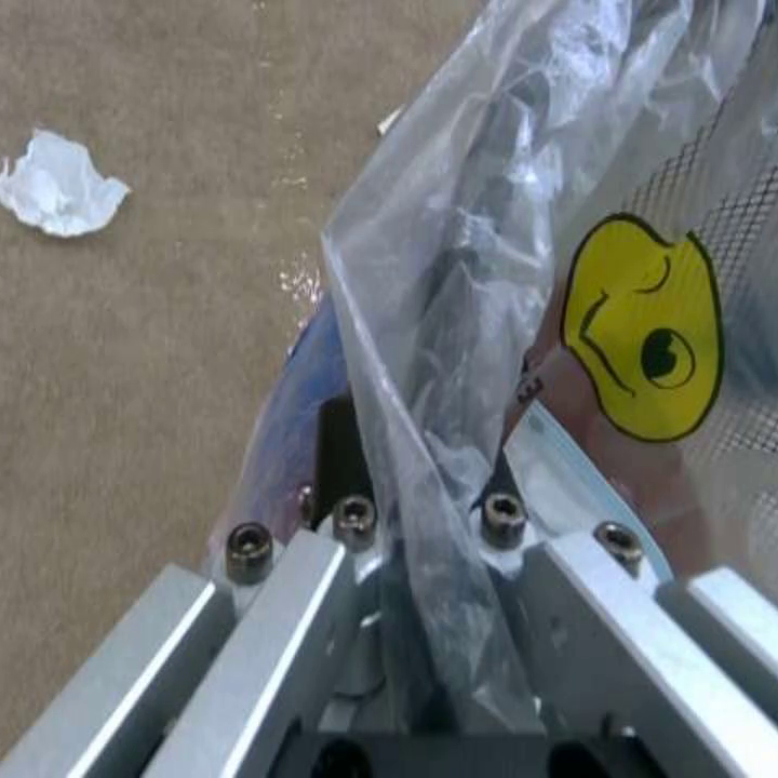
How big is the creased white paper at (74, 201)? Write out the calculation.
Actual size ≈ 9.6 cm
Endpoints: (22, 158), (104, 226)
Apparent size = √((104 - 22)² + (226 - 158)²) = 107 px
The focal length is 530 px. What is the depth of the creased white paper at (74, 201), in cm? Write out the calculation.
Depth = focal length · actual size / apparent size = 530 · 9.6 / 107 = 47.6 cm
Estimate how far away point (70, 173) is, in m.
0.517
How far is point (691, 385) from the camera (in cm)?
19.5
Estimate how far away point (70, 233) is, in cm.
49.1
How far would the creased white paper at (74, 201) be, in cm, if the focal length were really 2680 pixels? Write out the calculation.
Depth = focal length · actual size / apparent size = 2680 · 9.6 / 107 = 240.4 cm
